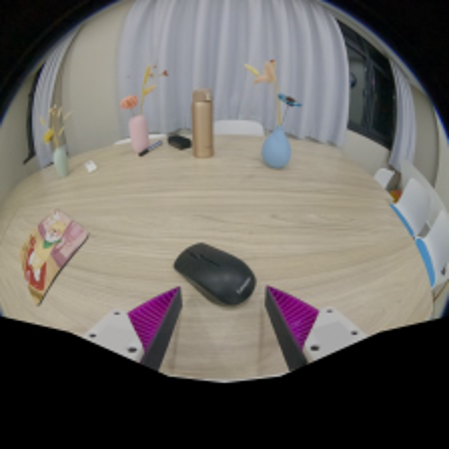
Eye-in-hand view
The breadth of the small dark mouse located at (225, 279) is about 2 inches.
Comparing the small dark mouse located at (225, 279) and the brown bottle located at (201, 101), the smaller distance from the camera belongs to the small dark mouse.
